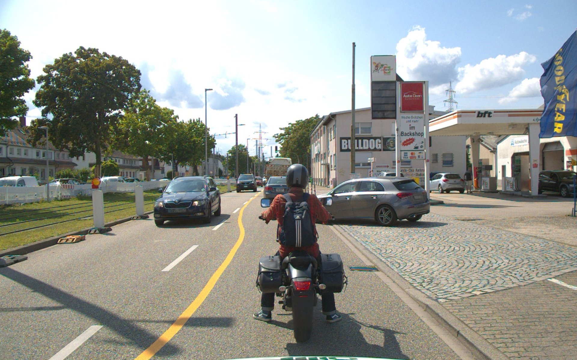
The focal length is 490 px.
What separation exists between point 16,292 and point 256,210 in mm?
14727

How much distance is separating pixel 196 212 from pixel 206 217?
1.65 feet

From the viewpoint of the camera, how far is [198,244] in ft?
36.4

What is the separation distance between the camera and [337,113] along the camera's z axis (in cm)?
4958

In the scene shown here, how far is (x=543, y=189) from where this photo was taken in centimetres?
3040

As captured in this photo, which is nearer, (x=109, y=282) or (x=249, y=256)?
(x=109, y=282)

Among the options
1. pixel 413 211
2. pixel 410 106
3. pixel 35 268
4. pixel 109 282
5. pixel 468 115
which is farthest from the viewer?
pixel 468 115

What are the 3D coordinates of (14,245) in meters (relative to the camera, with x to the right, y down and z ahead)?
(-6.15, 1.45, 10.69)

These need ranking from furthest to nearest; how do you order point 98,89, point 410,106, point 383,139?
1. point 383,139
2. point 98,89
3. point 410,106

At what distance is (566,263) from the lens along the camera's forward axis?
25.7 feet

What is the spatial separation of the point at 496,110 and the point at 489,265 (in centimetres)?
2313

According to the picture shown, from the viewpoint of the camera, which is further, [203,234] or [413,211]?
[413,211]

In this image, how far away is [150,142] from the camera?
60.7 metres

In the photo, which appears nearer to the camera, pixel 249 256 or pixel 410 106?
pixel 249 256

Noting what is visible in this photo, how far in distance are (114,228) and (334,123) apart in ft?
125

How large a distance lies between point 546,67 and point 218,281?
48.3 feet

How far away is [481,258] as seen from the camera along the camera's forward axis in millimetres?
8576

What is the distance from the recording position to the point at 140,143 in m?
53.6

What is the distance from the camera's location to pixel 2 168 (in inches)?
2292

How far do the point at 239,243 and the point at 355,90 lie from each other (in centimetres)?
2708

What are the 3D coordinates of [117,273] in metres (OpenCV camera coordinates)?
(-2.85, 1.49, 7.85)

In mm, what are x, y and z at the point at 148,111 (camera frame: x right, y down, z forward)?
(-17669, -7699, 59392)

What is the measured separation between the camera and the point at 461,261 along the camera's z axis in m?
8.37
